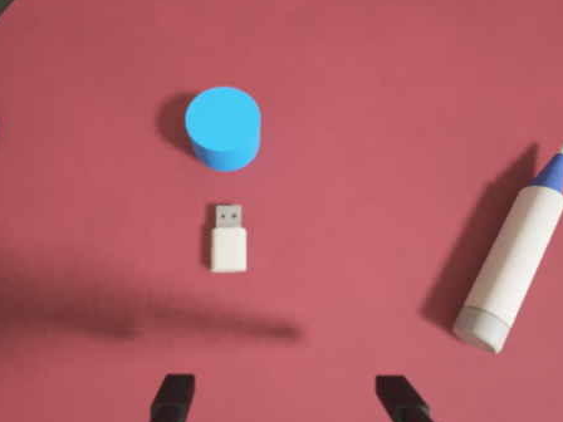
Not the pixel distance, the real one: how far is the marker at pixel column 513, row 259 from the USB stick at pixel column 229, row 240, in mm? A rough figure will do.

126 mm

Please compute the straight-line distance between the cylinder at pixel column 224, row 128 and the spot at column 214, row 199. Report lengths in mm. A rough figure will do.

36 mm

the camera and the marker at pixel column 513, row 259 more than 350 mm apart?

no

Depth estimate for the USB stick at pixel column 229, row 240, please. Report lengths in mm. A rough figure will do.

159 mm

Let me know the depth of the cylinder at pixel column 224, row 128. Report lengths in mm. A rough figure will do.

163 mm

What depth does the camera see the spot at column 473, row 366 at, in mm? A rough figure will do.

159 mm

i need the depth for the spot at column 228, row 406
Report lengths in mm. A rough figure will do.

144 mm

